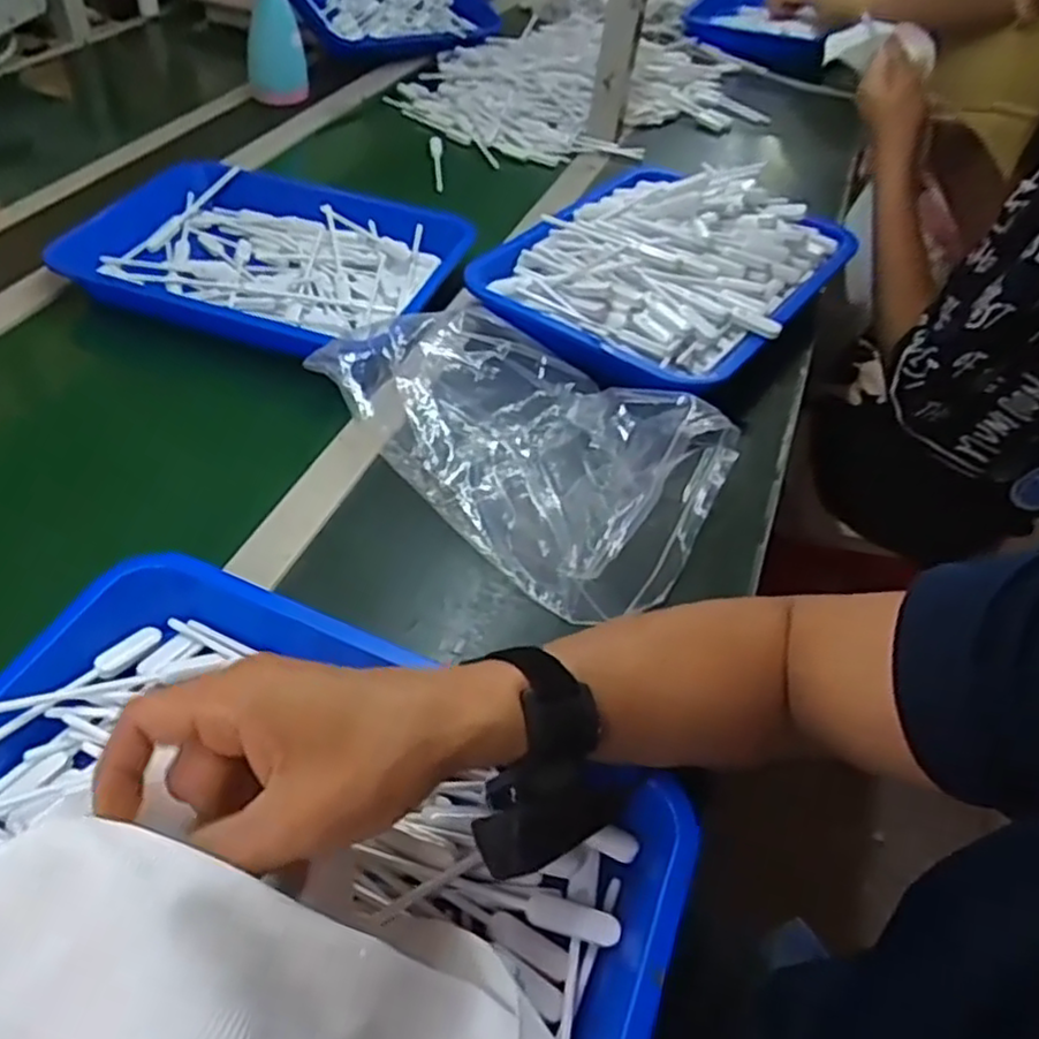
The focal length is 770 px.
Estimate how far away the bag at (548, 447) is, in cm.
59.9
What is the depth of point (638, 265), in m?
0.721
